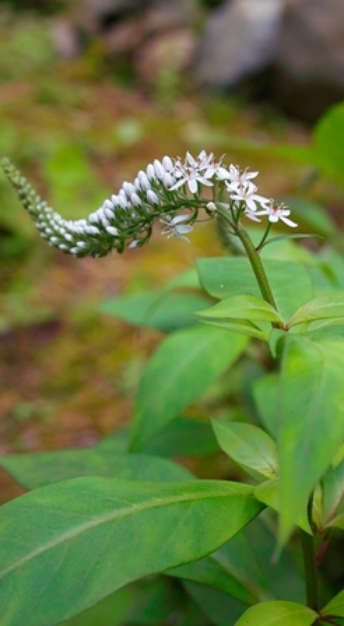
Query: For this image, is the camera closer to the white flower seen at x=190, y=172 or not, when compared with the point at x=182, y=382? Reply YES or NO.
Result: YES
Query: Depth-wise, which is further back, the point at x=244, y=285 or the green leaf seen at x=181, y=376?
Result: the green leaf seen at x=181, y=376
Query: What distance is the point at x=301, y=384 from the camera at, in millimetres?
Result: 205 millimetres
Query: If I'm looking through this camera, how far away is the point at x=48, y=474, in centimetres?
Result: 29.7 centimetres
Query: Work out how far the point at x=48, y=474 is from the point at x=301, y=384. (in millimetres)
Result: 122 millimetres
